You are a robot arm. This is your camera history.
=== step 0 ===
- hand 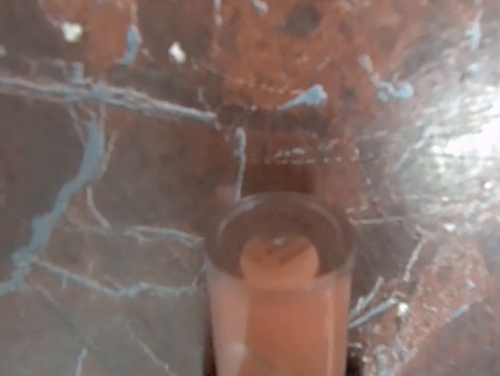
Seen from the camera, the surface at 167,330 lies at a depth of 9.2cm.
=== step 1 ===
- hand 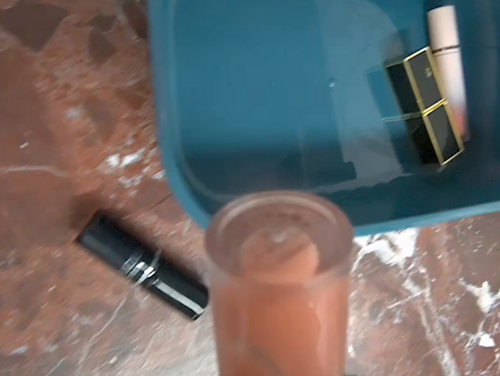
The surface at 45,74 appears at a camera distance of 22.5cm.
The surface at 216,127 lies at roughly 25.1cm from the camera.
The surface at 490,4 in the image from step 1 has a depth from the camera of 27.7cm.
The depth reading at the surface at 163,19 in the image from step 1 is 17.7cm.
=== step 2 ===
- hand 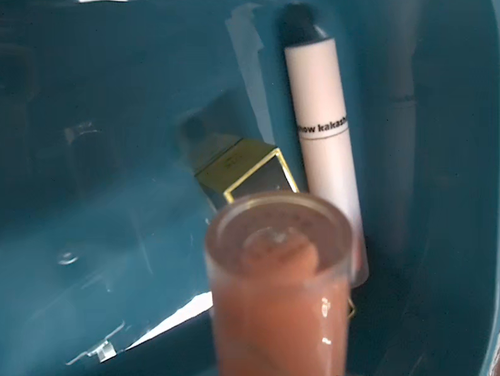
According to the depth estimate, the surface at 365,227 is 17.8cm from the camera.
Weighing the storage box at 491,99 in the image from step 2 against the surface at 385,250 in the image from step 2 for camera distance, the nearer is the storage box at 491,99 in the image from step 2.
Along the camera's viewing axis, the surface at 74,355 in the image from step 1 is 23.8cm out.
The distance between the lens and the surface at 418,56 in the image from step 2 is 13.8cm.
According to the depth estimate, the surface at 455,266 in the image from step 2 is 14.9cm from the camera.
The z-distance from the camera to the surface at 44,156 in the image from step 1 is 22.7cm.
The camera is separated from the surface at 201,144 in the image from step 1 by 24.8cm.
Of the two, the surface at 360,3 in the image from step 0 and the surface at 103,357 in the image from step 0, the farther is the surface at 103,357 in the image from step 0.
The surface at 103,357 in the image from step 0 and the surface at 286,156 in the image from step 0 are 6.1cm apart.
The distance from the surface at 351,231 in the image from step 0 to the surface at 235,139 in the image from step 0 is 2.6cm.
